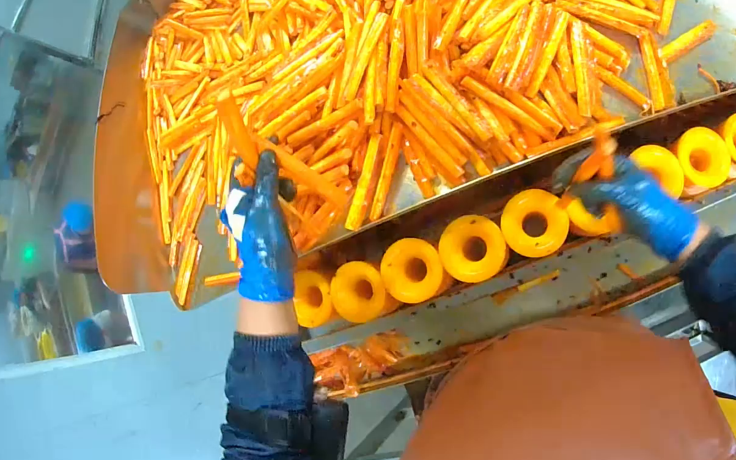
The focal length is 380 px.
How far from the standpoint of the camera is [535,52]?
14.90 inches

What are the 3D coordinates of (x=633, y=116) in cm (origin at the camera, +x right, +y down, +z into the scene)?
(31.0, -14.4, 35.6)

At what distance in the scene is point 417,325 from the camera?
675 millimetres

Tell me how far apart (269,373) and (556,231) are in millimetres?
370

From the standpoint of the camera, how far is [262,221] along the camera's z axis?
1.127ft

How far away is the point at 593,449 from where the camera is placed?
0.537 feet

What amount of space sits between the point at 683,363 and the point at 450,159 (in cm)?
32.7

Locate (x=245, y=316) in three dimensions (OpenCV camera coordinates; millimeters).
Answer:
(-122, 79, 344)

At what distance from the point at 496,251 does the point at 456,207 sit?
0.18 metres

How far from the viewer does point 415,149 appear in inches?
17.78

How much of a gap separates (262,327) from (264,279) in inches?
1.77

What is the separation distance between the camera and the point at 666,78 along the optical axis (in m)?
0.33

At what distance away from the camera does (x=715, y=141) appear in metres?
0.33

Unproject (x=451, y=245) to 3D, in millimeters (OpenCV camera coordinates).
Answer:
(107, 20, 478)

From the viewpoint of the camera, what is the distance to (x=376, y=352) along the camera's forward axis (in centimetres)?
68.8

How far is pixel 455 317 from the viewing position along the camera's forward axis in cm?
65.5

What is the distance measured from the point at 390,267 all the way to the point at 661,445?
0.40 metres
